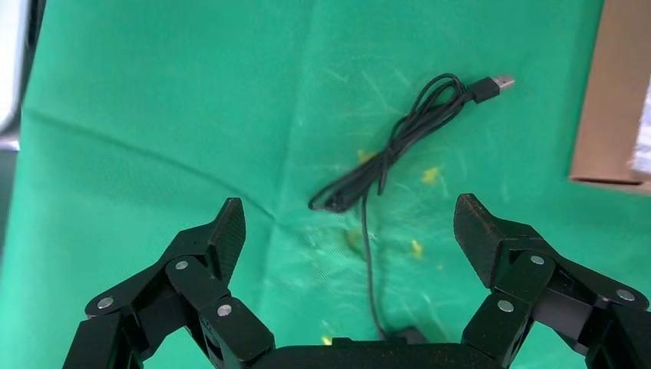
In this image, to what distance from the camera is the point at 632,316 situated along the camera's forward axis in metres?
0.081

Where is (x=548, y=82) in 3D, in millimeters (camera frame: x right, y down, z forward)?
(191, -91, 286)

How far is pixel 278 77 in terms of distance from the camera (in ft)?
0.774

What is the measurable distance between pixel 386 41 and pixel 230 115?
12.8cm

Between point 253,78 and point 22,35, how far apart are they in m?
0.136

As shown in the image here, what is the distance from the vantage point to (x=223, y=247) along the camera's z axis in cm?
11.8

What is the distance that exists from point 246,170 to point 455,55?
0.186 meters

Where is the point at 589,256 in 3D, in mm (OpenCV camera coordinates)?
(248, 64, 313)

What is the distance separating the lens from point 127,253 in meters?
0.224

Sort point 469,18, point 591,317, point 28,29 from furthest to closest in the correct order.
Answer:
point 469,18, point 28,29, point 591,317

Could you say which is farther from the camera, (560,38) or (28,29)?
(560,38)

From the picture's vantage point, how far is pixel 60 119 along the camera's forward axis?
0.680 feet

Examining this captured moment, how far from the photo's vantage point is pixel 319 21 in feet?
0.785

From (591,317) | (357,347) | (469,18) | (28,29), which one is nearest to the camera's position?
(357,347)

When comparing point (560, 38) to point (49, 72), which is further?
point (560, 38)

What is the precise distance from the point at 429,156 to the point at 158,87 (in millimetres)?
203

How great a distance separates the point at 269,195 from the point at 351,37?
0.428 feet

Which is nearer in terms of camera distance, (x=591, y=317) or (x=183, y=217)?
(x=591, y=317)

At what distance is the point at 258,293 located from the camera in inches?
9.69

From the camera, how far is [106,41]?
20.9cm

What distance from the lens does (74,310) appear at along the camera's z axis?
220 millimetres

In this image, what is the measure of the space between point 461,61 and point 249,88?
16.8cm

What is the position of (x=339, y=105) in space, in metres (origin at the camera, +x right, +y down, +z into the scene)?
(0.009, -0.061, 0.248)
